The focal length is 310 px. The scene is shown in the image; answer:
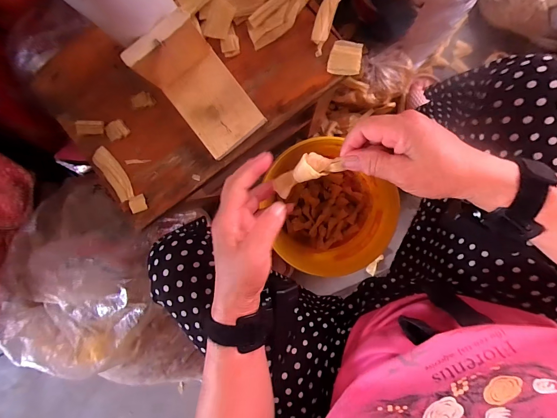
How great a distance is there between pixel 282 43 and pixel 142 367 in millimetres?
626

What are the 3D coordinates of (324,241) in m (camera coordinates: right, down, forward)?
(0.109, 0.077, 0.723)

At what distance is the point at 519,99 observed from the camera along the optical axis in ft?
1.019

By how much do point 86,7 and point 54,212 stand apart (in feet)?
1.574

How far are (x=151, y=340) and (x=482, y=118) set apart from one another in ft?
2.014

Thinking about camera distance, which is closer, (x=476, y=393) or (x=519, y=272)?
(x=476, y=393)

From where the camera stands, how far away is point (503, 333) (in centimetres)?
24.6

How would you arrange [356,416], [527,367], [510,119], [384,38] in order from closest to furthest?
[527,367] → [356,416] → [510,119] → [384,38]

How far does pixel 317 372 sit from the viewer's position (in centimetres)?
37.8

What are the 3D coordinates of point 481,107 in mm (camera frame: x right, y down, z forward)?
(229, -114, 345)

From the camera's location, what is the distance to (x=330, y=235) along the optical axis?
72.3 cm

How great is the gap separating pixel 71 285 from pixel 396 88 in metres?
0.747

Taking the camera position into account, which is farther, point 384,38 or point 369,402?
point 384,38

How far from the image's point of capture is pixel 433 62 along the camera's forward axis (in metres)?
0.737

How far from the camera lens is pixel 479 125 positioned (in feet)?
1.147

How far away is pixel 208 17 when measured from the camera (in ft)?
1.178

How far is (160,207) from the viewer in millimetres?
395

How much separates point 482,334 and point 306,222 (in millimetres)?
492

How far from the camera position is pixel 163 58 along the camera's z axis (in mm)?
320

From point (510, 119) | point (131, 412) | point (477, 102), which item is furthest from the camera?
point (131, 412)

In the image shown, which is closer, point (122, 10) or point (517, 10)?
point (122, 10)

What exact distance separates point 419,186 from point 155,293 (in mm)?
322

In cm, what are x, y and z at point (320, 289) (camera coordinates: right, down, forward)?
(10.6, 20.3, 77.3)
